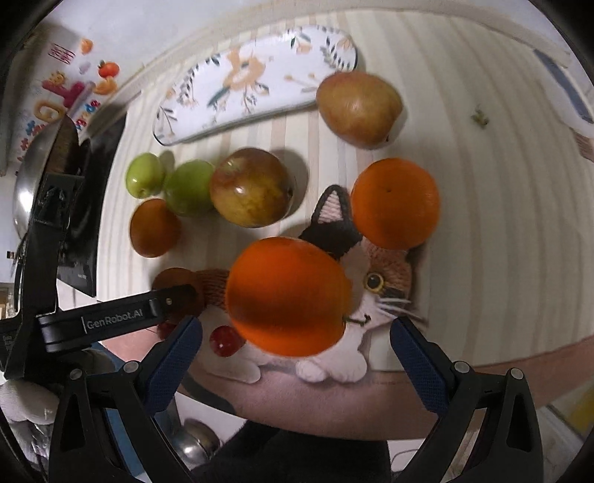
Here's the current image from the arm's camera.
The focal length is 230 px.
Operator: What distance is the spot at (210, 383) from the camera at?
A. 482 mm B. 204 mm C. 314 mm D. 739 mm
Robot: B
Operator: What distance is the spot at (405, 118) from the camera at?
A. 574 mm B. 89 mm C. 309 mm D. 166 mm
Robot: D
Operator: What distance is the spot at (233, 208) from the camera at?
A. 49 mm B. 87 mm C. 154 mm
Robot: C
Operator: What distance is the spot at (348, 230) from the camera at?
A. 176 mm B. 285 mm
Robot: A
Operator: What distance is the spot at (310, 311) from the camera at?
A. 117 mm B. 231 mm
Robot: A
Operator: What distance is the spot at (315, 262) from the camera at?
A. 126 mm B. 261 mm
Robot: A
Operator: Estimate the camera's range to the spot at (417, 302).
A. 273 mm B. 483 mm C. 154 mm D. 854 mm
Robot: C
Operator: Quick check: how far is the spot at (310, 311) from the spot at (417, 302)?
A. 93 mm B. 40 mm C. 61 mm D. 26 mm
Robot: A
